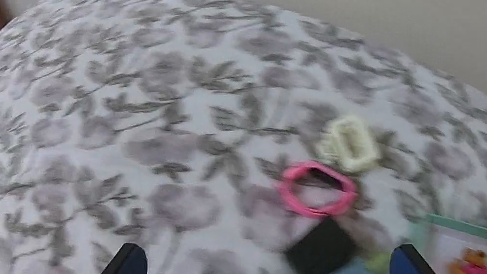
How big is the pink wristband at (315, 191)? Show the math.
Real size ~ 6.7 cm
Edge pixels: (282, 176), (349, 207)
Apparent size = sqrt((349 - 282)**2 + (207 - 176)**2) = 74 px
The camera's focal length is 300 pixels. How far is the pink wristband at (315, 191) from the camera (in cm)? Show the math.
Depth = focal length * real size / apparent size = 300 * 6.7 / 74 = 27.2 cm
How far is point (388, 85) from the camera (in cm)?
34.7
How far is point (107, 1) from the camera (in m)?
0.437
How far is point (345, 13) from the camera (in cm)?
40.1
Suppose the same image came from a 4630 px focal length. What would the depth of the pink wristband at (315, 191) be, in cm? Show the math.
Depth = focal length * real size / apparent size = 4630 * 6.7 / 74 = 419.2 cm
